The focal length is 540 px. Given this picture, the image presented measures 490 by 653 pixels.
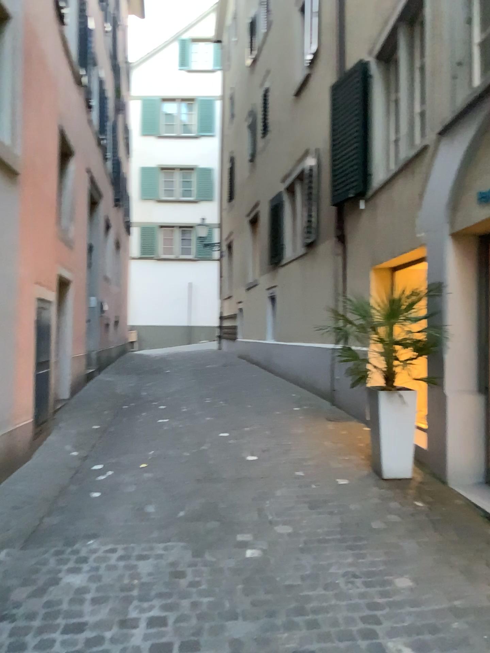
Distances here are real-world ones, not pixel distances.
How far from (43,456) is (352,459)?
2698mm

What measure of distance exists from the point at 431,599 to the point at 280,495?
153 centimetres

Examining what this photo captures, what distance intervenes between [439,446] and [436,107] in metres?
2.73

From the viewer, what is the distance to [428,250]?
4.46 metres

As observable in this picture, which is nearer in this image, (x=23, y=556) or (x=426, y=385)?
(x=23, y=556)

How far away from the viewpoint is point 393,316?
167 inches

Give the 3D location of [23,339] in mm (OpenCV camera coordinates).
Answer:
(-1755, 158, 4312)

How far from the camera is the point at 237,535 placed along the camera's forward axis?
3252 millimetres

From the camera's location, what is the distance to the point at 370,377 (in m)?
4.41

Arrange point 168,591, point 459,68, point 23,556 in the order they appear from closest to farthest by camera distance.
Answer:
point 168,591 < point 23,556 < point 459,68

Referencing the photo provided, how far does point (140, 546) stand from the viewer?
10.2ft

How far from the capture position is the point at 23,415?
14.6 feet

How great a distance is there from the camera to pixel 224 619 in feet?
7.79

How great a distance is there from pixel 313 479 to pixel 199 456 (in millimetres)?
1095

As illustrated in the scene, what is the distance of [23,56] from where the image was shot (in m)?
4.23

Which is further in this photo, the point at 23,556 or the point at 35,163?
the point at 35,163

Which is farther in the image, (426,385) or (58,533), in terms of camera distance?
(426,385)

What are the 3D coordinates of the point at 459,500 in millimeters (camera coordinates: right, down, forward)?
(1522, 1277, 3838)

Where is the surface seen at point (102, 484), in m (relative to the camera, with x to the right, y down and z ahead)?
(-1.07, 1.25, 4.10)

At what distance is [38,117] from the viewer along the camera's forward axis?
459 centimetres

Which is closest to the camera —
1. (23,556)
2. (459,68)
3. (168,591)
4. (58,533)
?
(168,591)

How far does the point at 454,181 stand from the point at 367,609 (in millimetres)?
3097

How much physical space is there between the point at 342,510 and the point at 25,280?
2947mm
